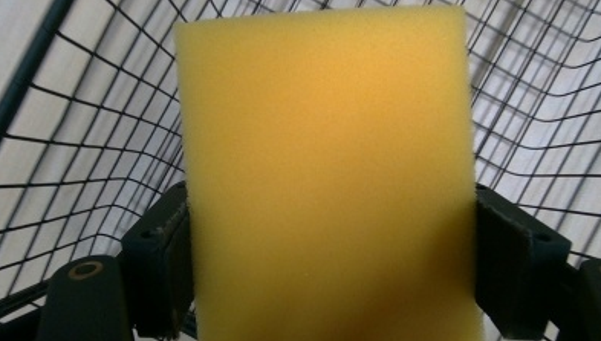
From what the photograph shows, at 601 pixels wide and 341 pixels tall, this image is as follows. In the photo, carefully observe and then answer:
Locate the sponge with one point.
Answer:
[328,181]

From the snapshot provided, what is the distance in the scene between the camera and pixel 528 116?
146mm

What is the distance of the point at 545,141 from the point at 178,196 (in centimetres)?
15.4

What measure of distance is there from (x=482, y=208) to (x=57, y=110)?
0.165m

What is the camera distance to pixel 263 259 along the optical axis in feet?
0.242

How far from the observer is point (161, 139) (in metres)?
0.141

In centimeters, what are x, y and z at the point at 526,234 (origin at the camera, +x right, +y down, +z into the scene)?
(4.5, 1.3, 6.6)

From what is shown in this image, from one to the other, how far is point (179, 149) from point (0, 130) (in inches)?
2.86

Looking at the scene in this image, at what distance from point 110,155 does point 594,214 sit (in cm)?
20.5

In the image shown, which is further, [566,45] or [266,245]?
[566,45]

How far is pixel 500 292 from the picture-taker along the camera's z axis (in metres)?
0.073

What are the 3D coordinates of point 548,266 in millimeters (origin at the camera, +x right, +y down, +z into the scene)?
(49, 19, 65)

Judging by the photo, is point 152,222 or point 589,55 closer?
point 152,222

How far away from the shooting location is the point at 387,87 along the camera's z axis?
7.1 centimetres

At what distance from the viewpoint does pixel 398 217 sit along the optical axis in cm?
7.4

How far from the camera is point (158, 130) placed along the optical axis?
0.141m

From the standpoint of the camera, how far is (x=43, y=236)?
0.141 meters
